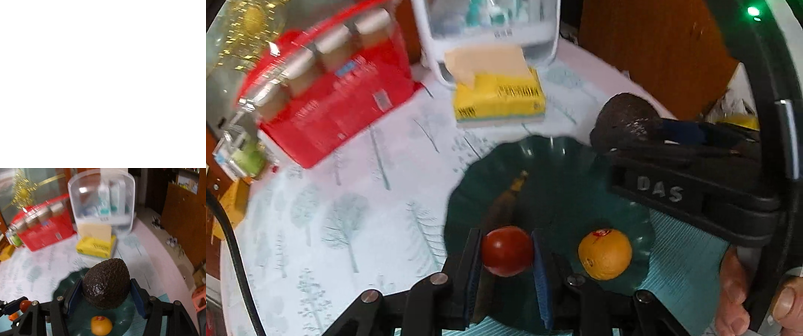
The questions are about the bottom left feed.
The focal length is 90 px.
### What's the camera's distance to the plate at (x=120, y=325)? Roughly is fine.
173 mm.

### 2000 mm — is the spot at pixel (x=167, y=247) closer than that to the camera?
Yes.

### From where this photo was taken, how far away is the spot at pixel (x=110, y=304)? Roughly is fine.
90 mm.

